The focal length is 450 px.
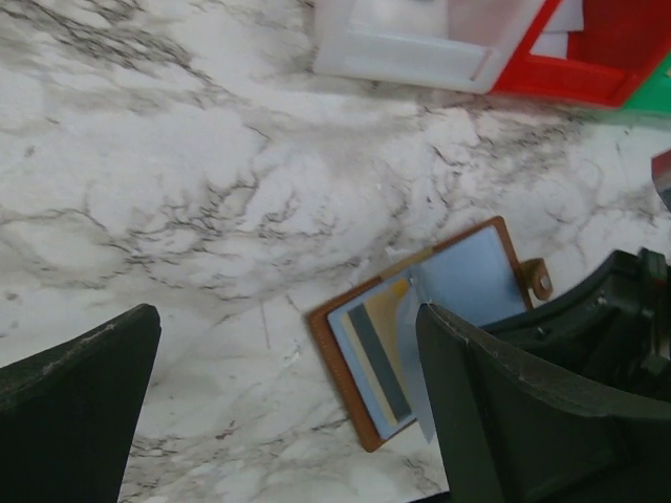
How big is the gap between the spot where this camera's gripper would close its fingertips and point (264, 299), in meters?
0.129

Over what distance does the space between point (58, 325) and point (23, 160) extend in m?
0.087

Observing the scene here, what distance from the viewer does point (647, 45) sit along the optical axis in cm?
31.9

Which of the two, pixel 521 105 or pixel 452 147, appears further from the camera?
pixel 521 105

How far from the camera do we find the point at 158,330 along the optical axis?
0.146 m

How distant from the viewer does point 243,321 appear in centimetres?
26.9

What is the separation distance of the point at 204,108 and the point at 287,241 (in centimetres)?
9.1

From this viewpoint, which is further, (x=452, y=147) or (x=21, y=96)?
(x=452, y=147)

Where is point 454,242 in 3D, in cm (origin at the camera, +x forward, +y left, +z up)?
(32.5, -8.3, 0.6)

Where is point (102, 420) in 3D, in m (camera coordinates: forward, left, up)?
(0.103, 0.055, -0.040)

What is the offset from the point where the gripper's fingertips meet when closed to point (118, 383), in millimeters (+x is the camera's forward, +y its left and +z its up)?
(-36, 40, -13)

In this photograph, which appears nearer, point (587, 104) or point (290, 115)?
point (290, 115)

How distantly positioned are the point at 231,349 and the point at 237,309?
24 millimetres

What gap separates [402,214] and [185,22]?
0.176 metres

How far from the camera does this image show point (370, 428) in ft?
0.976

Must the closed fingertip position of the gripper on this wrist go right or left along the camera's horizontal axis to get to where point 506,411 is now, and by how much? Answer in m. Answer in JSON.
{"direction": "right", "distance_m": 0.047}

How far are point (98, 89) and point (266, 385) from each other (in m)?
0.193

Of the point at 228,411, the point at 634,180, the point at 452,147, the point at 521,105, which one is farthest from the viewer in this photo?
the point at 634,180

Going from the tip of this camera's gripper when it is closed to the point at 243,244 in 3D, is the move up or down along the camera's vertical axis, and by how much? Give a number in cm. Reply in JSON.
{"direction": "up", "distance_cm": 2.5}

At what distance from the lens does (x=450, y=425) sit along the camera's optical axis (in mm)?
118

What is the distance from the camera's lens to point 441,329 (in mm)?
125

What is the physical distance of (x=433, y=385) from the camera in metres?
0.132

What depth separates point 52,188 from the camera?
8.98 inches

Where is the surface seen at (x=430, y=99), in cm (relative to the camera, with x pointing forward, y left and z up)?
(31.8, -6.5, 10.5)

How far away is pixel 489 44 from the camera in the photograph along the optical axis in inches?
11.06

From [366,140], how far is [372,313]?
113 millimetres

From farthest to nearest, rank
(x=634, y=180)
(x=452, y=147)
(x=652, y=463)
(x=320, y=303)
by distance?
(x=634, y=180)
(x=452, y=147)
(x=320, y=303)
(x=652, y=463)
